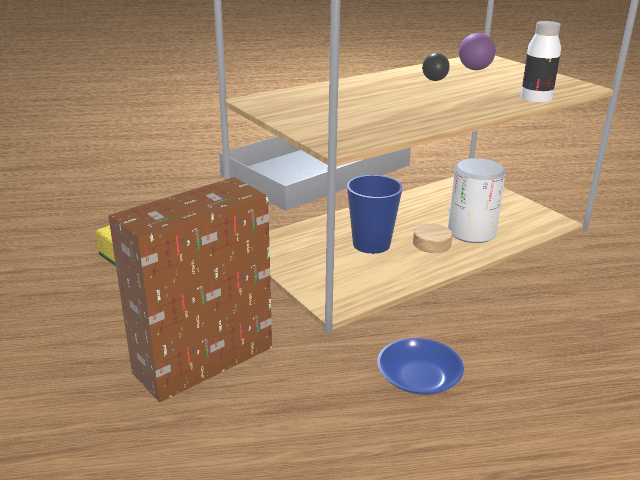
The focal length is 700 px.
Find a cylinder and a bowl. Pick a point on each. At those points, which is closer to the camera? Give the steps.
Cylinder: pixel (432, 238), depth ≈ 101.5 cm
Bowl: pixel (420, 366), depth ≈ 79.7 cm
Comparison: 79.7 < 101.5
Closer to the camera: bowl
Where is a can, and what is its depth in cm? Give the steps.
Pixel: (476, 200)
Opposite edges: (472, 242), (481, 159)
Span in the image = √((481 - 472)² + (242 - 159)²) = 83 px
Physical span ≈ 12.5 cm
Depth = focal length · physical span / span in the image = 700 · 12.5 / 83 = 105.4 cm
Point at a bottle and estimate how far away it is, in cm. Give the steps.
Pixel: (542, 63)
Opposite edges: (535, 101), (549, 21)
Span in the image = √((549 - 535)² + (101 - 21)²) = 81 px
Physical span ≈ 10.3 cm
Depth = focal length · physical span / span in the image = 700 · 10.3 / 81 = 89.0 cm
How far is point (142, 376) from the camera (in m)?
0.760
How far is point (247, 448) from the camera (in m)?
0.689
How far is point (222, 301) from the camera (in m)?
0.748
